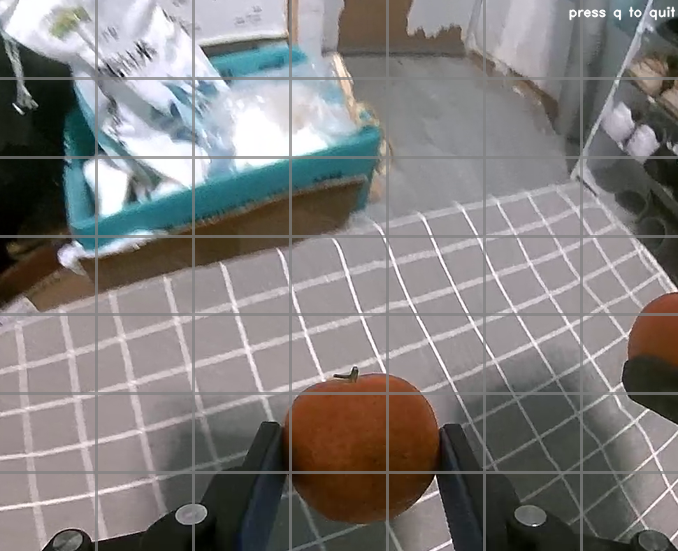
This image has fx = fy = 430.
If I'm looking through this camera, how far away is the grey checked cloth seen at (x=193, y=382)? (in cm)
Approximately 25.8 centimeters.
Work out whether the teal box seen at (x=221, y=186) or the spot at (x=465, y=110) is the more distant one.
The spot at (x=465, y=110).
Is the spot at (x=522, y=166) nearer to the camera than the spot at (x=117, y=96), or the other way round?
The spot at (x=117, y=96).
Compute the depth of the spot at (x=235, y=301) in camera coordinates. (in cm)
Approximately 28.5 centimeters.
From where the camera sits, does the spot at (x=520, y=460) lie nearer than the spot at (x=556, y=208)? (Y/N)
Y.
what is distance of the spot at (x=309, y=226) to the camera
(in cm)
Approximately 52.1 centimeters.
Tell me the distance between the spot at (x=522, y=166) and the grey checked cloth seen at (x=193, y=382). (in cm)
Approximately 113.3 centimeters.
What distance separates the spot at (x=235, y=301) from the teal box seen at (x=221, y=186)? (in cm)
Approximately 17.0 centimeters.
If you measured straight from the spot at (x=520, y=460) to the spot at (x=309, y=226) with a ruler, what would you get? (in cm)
Approximately 36.4 centimeters.
